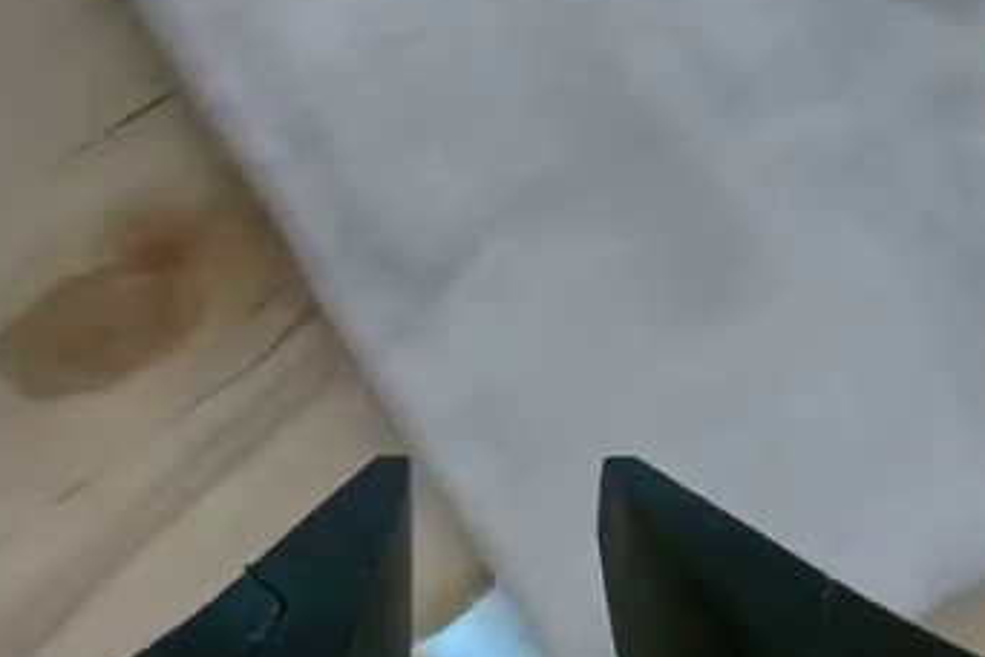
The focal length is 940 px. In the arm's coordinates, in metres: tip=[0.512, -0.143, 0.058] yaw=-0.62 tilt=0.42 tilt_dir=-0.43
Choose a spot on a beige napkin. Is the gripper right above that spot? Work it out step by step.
Beige napkin: pixel (594, 59)
Where the gripper would land: (383, 394)
Gap right in the picture ≈ 0.034 m
Gap up in the picture ≈ 0.052 m
Picture right, in the arm's axes = (cos(yaw), sin(yaw)) = (cos(-0.62), sin(-0.62)) = (0.814, -0.581)
Picture up, in the arm's axes = (-sin(yaw), cos(yaw)) = (0.581, 0.814)
Move = gap right * picture right + gap up * picture up = 0.034 * (0.814, -0.581) + 0.052 * (0.581, 0.814) = (0.058, 0.023) m
Target = tip + move = (0.512, -0.143) + (0.058, 0.023) = (0.570, -0.120) m
Distance to move = sqrt(0.058^2 + 0.023^2) = 0.062 m
Lined up (within 0.02 m)? 0.062 >= 0.02, so no
